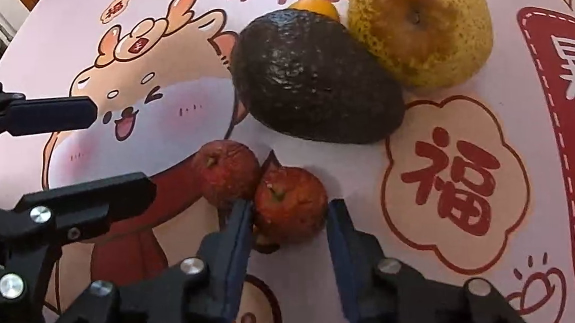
Q1. Reading the picture like a line of English text, which of the wrinkled red apple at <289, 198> or the yellow fruit at <419, 13> would you reach first?
(A) the wrinkled red apple
(B) the yellow fruit
A1. (A) the wrinkled red apple

Q2. In a swap of the yellow fruit at <419, 13> and the wrinkled red apple, is the yellow fruit at <419, 13>'s trip across the image toward the right or left?
(A) right
(B) left
A2. (B) left

Q3. Does a band rising from the image's bottom edge touch the yellow fruit at <419, 13> before it touches the wrinkled red apple?
(A) no
(B) yes
A3. (A) no

Q4. In a top-to-bottom list of what's in the photo, would the wrinkled red apple be placed after the avocado?
(A) no
(B) yes
A4. (B) yes

Q5. Scanned at equal distance, which of the avocado or the wrinkled red apple would fill fewer pixels of a time-of-flight sensor's image?
(A) the wrinkled red apple
(B) the avocado
A5. (A) the wrinkled red apple

Q6. Holding which one near the lens would still let the robot see more of the scene, the wrinkled red apple or the avocado?
(A) the wrinkled red apple
(B) the avocado
A6. (A) the wrinkled red apple

